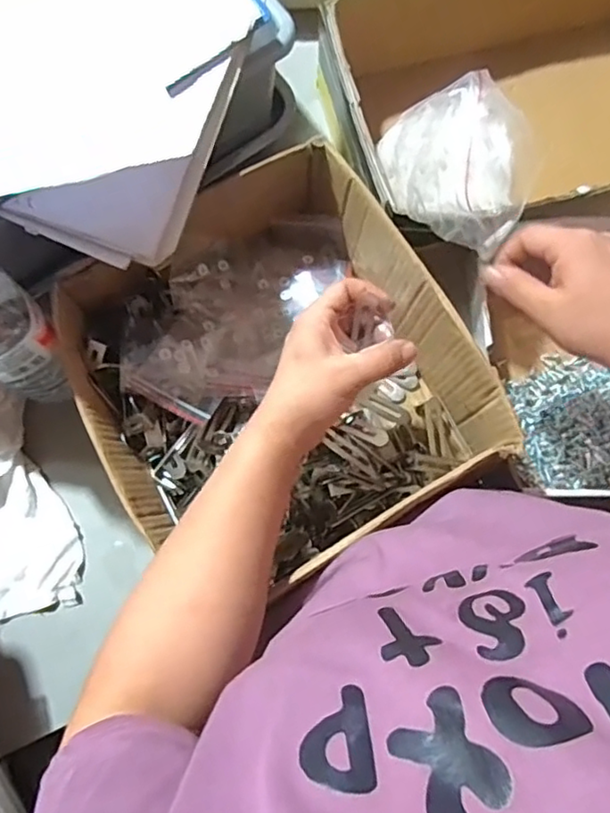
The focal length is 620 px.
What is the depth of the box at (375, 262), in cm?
51.3
